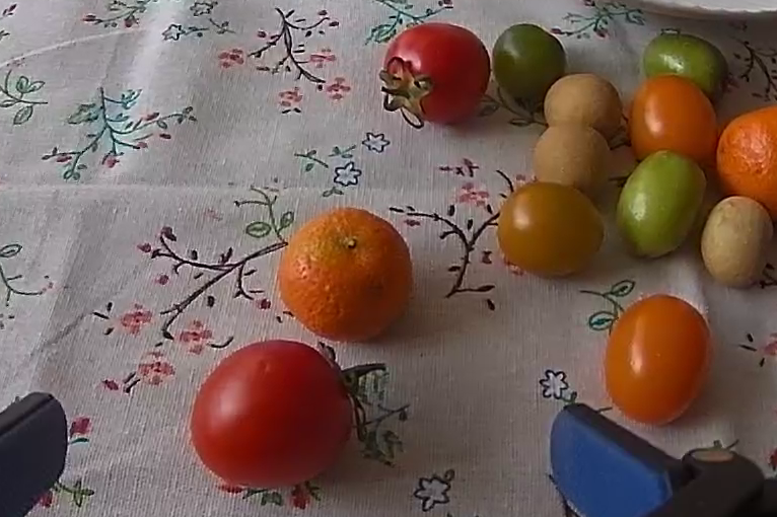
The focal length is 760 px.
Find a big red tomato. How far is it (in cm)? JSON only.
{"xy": [274, 414], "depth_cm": 16.8}
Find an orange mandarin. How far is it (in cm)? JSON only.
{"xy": [345, 272], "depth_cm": 19.7}
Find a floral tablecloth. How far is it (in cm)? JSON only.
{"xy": [28, 67], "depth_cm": 29.8}
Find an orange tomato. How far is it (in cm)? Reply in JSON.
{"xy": [657, 358], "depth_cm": 17.9}
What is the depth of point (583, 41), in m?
0.28
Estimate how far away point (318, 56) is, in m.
0.29
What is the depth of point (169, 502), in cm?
18.9
